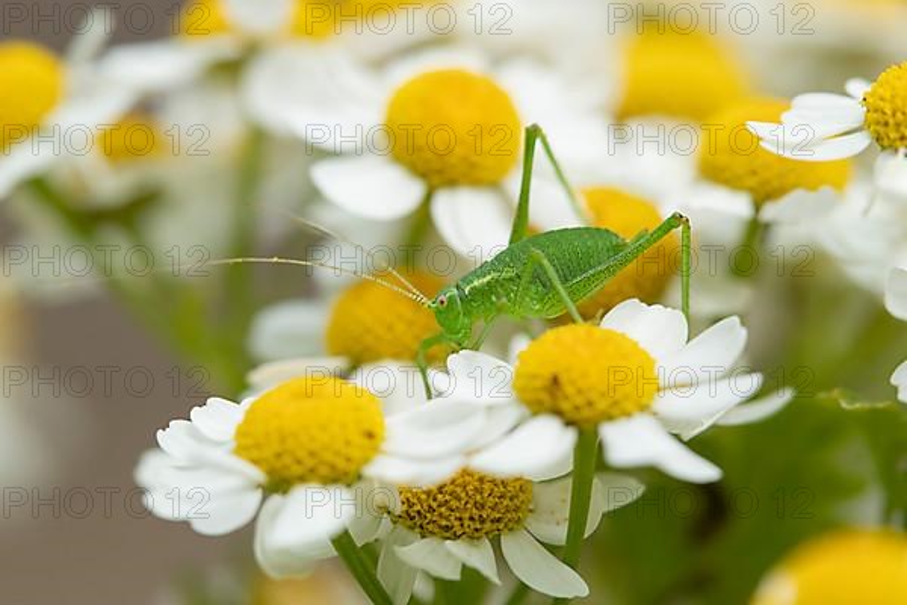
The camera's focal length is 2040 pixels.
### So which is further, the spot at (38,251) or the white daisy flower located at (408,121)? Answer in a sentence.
That's the spot at (38,251).

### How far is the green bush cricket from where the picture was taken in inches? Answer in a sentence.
The green bush cricket sits about 4.4 inches away.

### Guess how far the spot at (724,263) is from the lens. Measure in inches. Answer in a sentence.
That's 4.7 inches.

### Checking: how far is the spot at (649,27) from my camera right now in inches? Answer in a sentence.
Its depth is about 6.3 inches.

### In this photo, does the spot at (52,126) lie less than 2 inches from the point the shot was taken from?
nope

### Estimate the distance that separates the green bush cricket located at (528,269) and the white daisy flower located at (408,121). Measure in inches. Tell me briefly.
Straight line: 0.7 inches.

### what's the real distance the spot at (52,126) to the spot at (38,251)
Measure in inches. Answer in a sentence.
My estimate is 0.6 inches.

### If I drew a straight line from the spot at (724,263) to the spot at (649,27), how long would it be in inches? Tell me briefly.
1.7 inches or so.

